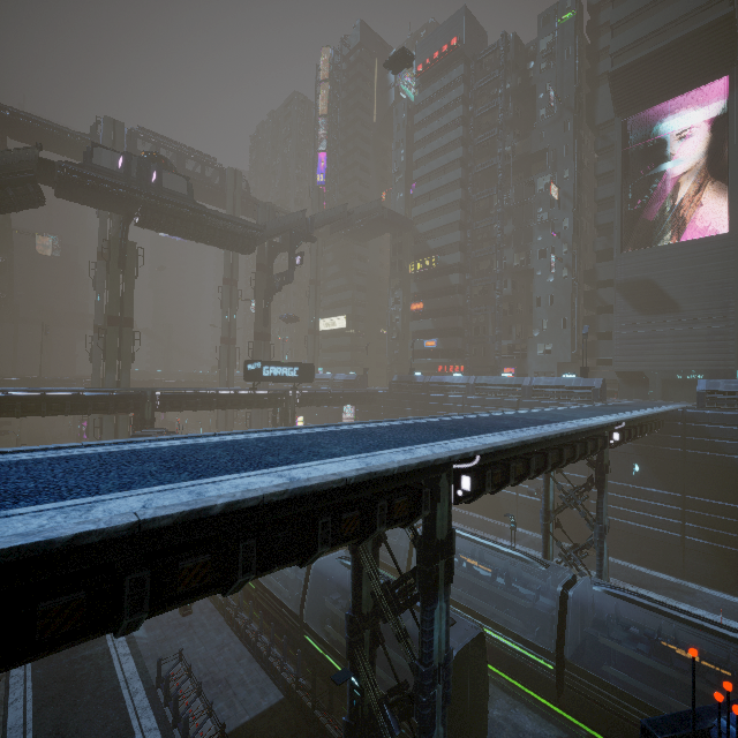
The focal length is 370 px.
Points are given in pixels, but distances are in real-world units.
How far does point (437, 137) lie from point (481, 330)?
30.2m

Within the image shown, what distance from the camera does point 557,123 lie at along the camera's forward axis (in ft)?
149

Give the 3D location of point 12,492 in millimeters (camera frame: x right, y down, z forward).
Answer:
(-4027, 1399, 4164)

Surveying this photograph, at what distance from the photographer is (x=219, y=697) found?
50.8 feet

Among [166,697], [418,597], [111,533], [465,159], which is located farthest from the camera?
[465,159]

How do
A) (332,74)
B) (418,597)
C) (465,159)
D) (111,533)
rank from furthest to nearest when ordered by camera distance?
(332,74), (465,159), (418,597), (111,533)

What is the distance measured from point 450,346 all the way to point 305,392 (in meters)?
22.5

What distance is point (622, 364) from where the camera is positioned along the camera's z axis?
126 ft

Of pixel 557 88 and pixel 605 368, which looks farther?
pixel 557 88

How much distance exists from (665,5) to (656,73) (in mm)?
5504

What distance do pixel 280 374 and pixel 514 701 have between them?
28.9 m

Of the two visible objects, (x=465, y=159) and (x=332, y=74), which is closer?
(x=465, y=159)

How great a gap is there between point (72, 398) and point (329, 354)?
51.2 m

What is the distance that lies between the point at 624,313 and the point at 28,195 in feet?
182

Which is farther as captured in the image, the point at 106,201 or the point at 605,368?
the point at 605,368

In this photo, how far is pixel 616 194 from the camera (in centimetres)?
3931

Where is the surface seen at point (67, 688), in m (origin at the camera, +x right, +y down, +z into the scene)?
(-12.81, 13.60, 15.68)

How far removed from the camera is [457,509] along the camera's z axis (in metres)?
39.0

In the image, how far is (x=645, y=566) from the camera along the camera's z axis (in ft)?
90.8

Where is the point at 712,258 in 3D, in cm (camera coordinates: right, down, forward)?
(3120, -1002, 3356)

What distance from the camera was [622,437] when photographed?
749 inches

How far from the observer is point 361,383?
53406mm

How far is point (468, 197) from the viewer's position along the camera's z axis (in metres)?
53.2
